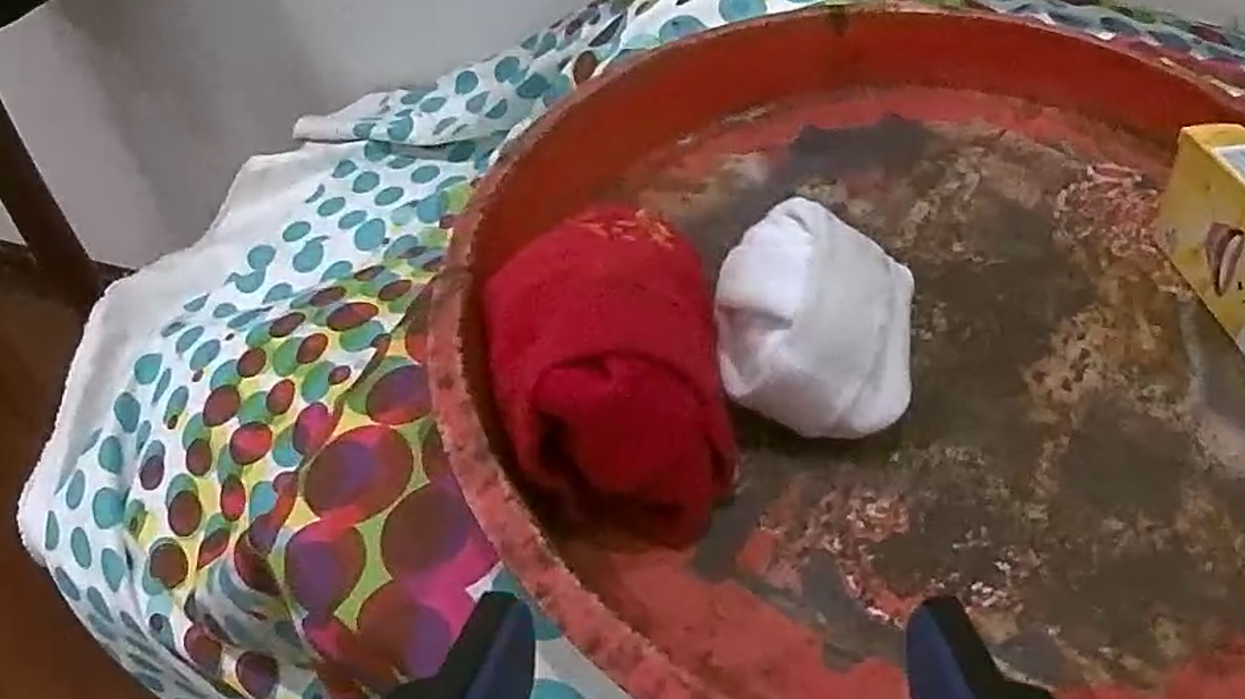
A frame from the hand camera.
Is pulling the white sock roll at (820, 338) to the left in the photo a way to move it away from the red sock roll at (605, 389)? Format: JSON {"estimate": "no"}
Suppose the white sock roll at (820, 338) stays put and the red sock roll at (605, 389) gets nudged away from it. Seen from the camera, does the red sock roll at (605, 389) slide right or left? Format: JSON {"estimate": "left"}
